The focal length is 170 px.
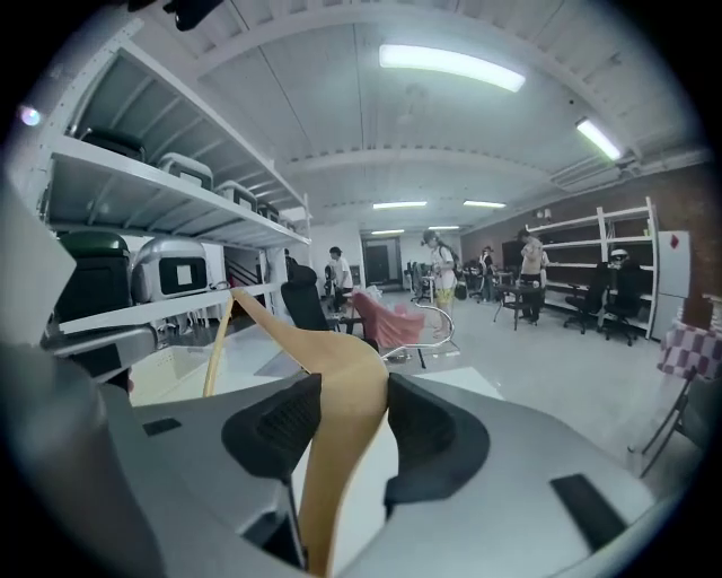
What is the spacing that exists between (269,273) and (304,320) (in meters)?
1.083

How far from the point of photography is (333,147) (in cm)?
193.8

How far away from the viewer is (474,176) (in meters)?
2.551

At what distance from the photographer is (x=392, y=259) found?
4989 mm

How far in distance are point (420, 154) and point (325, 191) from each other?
6.479 ft

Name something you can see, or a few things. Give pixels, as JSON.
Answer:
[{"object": "wooden hanger", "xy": [339, 384]}]

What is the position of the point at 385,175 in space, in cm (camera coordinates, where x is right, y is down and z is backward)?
(55.5, -216.5, -274.6)

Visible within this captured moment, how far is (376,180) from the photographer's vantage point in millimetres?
2906

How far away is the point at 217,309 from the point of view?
2.952 meters

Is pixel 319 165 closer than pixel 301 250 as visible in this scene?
Yes

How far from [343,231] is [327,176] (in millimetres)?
2188

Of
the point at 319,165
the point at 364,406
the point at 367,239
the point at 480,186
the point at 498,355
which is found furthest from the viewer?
the point at 367,239

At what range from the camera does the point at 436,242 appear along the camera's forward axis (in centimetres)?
216.9

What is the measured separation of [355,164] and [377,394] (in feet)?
9.311

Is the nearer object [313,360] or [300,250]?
[313,360]

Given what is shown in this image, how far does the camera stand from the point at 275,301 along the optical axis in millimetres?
1942

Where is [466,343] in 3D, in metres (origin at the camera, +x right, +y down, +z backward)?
(1.478, 0.680, -1.966)

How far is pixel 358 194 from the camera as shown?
11.511 ft
